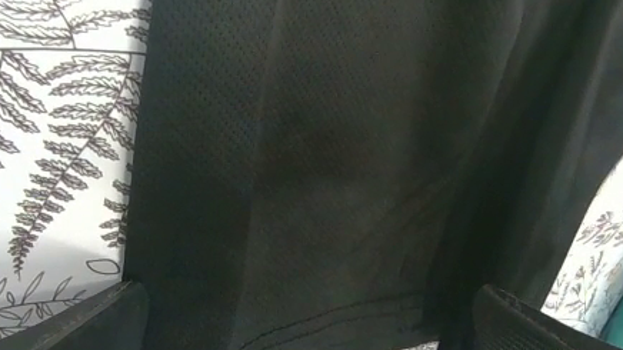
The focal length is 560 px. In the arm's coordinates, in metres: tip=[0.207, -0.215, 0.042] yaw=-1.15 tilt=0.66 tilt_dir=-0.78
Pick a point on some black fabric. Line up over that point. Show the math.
Black fabric: at (402, 73)
Going straight down, the gripper lands at: (260, 251)
Error right in the picture ≈ 0.050 m
Error up in the picture ≈ 0.043 m
Picture right, in the arm's axes = (cos(yaw), sin(yaw)) = (cos(-1.15), sin(-1.15)) = (0.408, -0.913)
Picture up, in the arm's axes = (-sin(yaw), cos(yaw)) = (0.913, 0.408)
Move = error right * picture right + error up * picture up = 0.050 * (0.408, -0.913) + 0.043 * (0.913, 0.408) = (0.060, -0.028) m
New position = tip + move = (0.207, -0.215) + (0.060, -0.028) = (0.267, -0.243) m
Length of the move = sqrt(0.060^2 + (-0.028)^2) = 0.066 m
Already lined up (within 0.02 m)? 0.066 >= 0.02, so no
